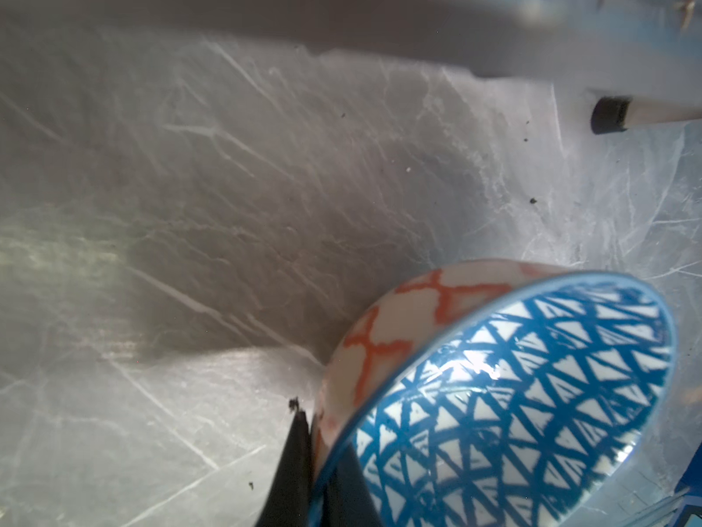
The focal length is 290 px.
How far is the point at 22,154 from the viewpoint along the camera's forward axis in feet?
0.21

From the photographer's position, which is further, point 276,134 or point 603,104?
point 603,104

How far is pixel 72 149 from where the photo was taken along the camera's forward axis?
0.229 feet

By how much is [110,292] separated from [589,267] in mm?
248

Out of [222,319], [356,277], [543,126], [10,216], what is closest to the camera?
[10,216]

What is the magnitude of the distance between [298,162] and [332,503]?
0.289ft

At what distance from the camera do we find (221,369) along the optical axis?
108 millimetres

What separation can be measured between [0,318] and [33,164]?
4.2 centimetres

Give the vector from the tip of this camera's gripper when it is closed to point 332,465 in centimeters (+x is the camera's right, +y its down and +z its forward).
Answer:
(0.7, -0.8, -3.0)

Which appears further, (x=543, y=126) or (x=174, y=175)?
(x=543, y=126)

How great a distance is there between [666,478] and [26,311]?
2.169 ft

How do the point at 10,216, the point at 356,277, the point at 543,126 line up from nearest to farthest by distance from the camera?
the point at 10,216 → the point at 356,277 → the point at 543,126

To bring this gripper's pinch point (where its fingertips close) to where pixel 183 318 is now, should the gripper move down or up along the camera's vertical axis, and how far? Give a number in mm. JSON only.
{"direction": "up", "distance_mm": 32}

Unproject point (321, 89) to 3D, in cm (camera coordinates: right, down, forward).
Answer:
(-1.0, -5.3, 9.5)

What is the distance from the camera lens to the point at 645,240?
0.22 meters

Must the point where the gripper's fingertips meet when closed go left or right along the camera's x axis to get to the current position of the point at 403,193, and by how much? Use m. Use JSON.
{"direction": "right", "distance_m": 0.032}

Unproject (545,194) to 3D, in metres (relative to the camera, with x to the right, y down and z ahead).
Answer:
(0.097, -0.033, 0.161)

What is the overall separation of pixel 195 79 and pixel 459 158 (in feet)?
0.34

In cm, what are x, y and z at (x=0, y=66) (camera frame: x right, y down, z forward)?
(-8.3, -4.4, 6.0)

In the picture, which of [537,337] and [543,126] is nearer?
[537,337]

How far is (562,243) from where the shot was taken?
18.0cm

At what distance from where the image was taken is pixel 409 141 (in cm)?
11.6

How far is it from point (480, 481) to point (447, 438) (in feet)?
0.06

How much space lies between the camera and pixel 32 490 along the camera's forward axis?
89 mm

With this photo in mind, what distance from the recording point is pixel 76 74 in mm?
66

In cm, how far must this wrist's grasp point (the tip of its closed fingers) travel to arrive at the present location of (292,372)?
3.2

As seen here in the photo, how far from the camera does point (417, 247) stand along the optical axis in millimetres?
133
